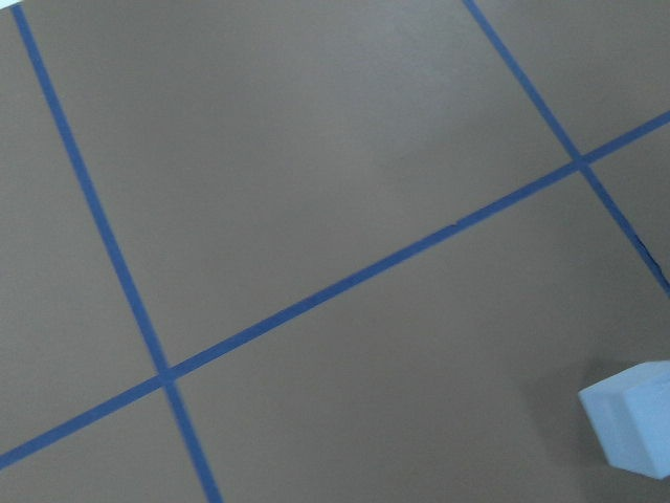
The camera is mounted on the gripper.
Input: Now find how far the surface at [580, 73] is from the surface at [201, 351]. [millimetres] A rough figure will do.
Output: 427 mm
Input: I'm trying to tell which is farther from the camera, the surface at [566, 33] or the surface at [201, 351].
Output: The surface at [566, 33]
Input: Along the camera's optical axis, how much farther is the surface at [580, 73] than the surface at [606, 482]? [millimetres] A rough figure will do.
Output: 88 mm
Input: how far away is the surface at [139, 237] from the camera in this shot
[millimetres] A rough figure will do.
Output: 408 mm
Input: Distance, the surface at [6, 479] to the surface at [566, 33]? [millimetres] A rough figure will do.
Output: 616 mm
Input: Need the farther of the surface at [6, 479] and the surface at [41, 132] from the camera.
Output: The surface at [41, 132]
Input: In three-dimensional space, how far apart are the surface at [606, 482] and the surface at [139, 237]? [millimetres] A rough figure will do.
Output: 421 mm
